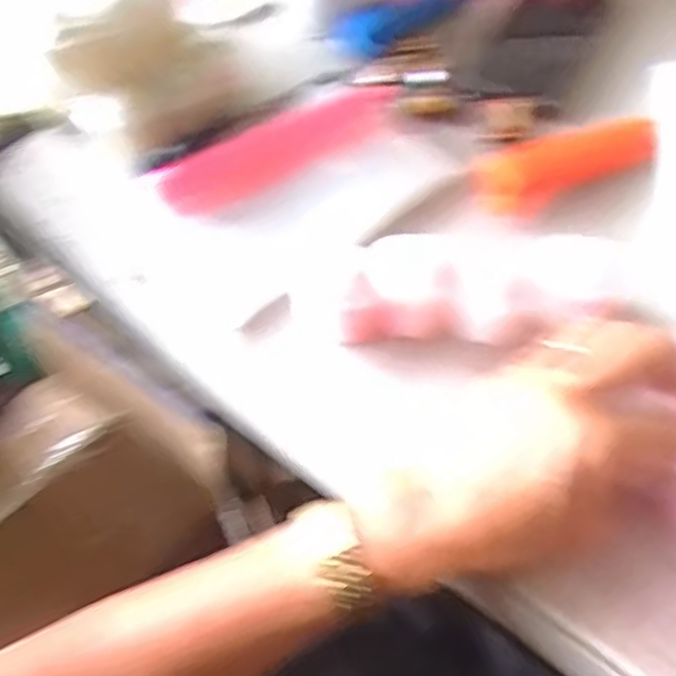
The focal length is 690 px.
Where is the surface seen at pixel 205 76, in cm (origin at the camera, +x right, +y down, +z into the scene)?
(-8.0, -15.9, 41.6)

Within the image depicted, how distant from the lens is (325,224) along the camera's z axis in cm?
40.0

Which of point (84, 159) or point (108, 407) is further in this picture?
point (108, 407)

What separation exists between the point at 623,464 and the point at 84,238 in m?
0.330

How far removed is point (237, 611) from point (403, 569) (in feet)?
0.229

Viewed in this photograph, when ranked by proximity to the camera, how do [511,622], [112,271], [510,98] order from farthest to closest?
[510,98] > [112,271] > [511,622]

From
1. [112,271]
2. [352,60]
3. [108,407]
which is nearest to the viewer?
[112,271]

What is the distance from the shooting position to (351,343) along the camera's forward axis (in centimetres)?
35.5

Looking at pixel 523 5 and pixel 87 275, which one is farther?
pixel 523 5

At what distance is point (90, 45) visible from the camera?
417 mm

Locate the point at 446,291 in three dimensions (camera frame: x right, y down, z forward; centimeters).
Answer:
(5.1, -2.2, 32.2)

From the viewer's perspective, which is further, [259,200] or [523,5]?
[523,5]

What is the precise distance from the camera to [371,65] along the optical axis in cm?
47.6

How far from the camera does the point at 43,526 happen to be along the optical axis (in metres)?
0.525

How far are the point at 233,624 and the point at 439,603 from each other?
176mm

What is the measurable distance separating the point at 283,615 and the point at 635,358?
171mm

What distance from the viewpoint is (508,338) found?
1.096ft

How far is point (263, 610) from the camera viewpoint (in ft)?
0.896

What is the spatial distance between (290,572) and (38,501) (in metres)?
0.326

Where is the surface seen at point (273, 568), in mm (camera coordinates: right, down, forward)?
(-26, 94, 282)

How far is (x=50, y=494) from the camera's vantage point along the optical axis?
1.740 ft

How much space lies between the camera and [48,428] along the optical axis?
0.626 meters

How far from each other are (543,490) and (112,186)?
0.314 meters
